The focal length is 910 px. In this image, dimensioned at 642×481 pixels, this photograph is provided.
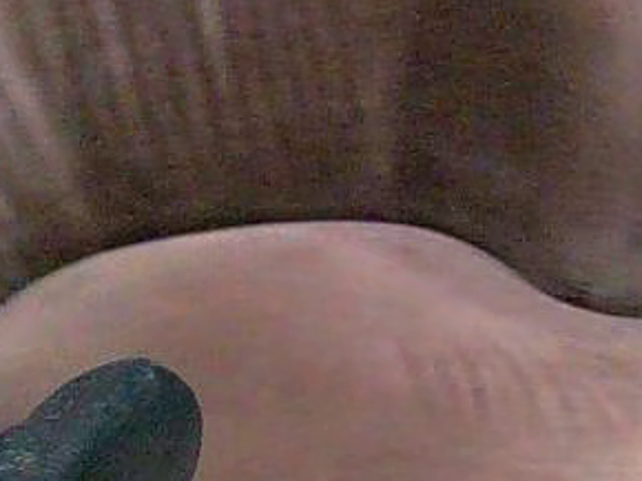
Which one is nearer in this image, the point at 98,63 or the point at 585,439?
the point at 585,439

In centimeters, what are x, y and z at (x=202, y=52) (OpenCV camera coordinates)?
(-10.7, -17.2, 88.1)

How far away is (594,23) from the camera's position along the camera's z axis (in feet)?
2.38

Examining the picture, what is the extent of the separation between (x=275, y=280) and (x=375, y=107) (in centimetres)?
19.4

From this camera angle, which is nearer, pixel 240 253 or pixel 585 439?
pixel 585 439

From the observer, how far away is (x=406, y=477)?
591 millimetres

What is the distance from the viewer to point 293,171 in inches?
35.76

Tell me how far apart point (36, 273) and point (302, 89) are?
0.31m

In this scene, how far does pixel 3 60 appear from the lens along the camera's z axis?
854 mm

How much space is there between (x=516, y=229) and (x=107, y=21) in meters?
0.42

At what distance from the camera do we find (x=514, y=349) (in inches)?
27.70

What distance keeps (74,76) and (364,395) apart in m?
0.42

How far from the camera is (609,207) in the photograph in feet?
2.34

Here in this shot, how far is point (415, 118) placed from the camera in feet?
2.82

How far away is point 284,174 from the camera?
90.9 centimetres

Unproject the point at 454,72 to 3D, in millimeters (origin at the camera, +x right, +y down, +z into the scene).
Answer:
(122, -149, 825)

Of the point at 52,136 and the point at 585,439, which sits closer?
the point at 585,439

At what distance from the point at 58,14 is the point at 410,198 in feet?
1.19

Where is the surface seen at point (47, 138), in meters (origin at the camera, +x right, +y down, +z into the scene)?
(-0.248, -0.091, 0.874)

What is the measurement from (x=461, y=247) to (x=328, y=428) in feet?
0.96

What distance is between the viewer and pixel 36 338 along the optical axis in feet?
2.60
